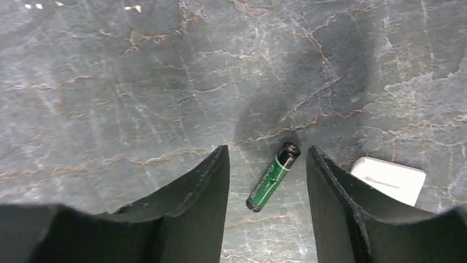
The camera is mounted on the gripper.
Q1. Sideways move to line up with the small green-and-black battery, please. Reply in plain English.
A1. It comes to 3 mm right.

